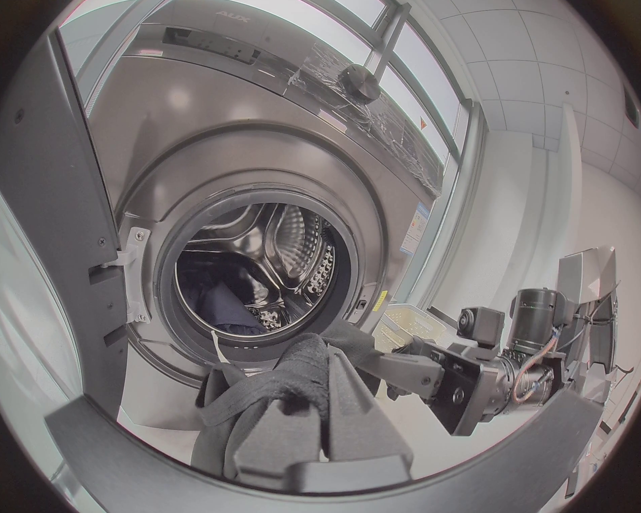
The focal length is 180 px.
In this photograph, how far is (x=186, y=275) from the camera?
1.357 feet

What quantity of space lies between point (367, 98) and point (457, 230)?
2.185 meters

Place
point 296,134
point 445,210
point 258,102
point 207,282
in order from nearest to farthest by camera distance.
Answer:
point 258,102
point 296,134
point 207,282
point 445,210

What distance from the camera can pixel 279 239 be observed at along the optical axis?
522 mm

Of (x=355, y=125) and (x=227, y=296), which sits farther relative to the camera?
(x=227, y=296)

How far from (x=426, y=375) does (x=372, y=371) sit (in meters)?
0.041

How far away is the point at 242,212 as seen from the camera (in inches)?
17.09

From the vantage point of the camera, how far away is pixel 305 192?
0.212 meters

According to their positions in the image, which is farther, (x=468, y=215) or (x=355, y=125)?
(x=468, y=215)

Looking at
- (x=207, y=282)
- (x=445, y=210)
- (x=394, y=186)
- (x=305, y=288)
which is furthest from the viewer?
(x=445, y=210)

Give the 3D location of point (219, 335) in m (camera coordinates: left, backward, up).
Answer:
(0.195, -0.292, -0.153)

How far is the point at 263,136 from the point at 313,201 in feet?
0.324

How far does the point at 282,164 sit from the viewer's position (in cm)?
19.2

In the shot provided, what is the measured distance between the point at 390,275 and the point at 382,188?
0.612 feet

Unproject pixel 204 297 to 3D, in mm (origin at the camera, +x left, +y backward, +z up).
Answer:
(277, -365, -98)

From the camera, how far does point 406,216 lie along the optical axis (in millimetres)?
316

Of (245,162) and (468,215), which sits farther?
(468,215)

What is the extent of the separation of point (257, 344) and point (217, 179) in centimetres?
32.2

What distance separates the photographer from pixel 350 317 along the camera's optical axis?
35.6 centimetres

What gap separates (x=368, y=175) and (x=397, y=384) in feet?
0.832

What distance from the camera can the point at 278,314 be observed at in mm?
573

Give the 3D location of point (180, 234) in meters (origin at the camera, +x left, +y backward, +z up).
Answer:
(0.152, -0.158, 0.024)

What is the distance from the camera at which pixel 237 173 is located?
0.173 m
